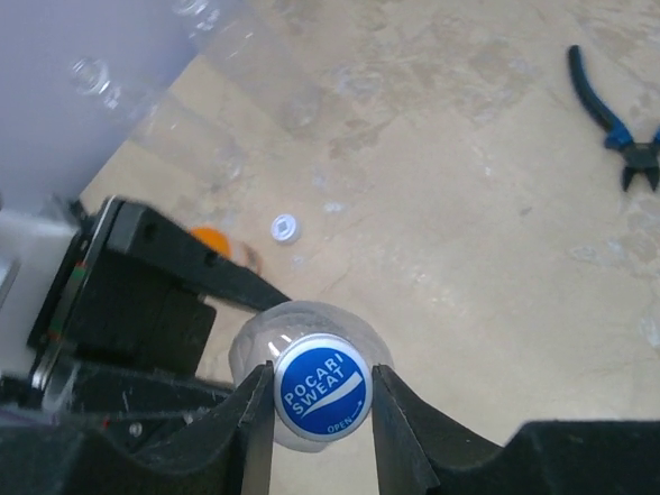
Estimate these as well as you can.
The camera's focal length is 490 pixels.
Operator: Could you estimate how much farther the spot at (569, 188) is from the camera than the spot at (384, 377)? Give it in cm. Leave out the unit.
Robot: 30.7
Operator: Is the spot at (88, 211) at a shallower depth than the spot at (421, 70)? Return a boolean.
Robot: false
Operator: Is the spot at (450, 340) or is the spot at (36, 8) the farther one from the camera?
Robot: spot at (36, 8)
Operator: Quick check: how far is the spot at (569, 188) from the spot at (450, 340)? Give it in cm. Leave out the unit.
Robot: 17.2
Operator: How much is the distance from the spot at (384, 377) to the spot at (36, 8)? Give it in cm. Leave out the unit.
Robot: 62.3
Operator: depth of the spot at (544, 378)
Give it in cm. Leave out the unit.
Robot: 40.0
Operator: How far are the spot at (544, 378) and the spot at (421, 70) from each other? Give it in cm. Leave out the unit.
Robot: 33.1
